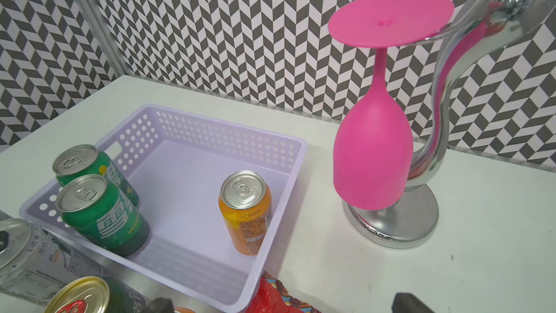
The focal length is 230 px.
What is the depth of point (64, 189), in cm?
27.9
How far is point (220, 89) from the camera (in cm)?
60.7
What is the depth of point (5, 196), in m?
0.406
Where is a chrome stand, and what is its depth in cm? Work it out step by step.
Location: (391, 221)
Endpoints: (356, 229), (438, 211)
Size in the image = sqrt((438 - 356)^2 + (229 - 211)^2) = 84 px
True size ≈ 13.1 cm
Depth = focal length * true size / size in the image = 230 * 13.1 / 84 = 35.9 cm
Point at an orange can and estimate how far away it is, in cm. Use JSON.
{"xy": [244, 210], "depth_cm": 26.4}
